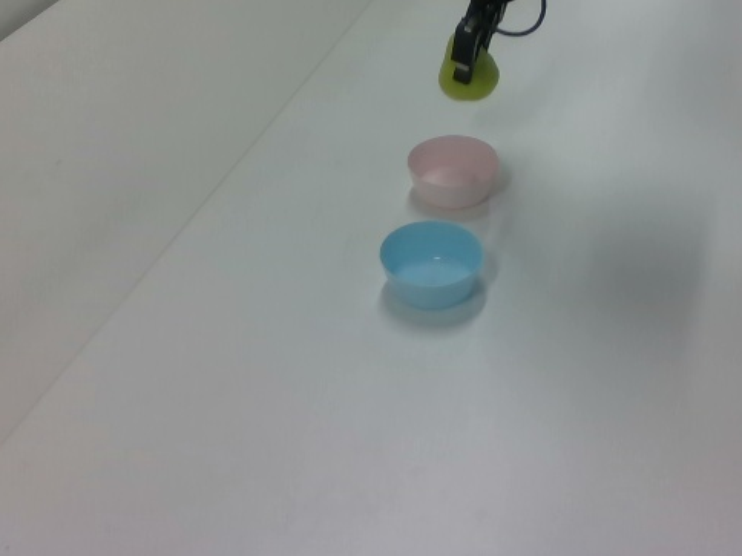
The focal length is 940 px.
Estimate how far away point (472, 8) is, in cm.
110.6
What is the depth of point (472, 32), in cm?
109.5
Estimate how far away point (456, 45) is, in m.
1.120
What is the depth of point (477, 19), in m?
1.104
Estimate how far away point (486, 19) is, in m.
1.119
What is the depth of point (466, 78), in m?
1.183
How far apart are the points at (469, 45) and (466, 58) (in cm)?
2.8
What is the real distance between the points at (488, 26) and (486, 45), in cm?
8.4
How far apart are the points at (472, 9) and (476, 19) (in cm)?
1.3
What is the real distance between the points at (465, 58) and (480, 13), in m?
0.059
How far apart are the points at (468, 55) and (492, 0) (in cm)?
7.3
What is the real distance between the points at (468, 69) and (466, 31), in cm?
8.5
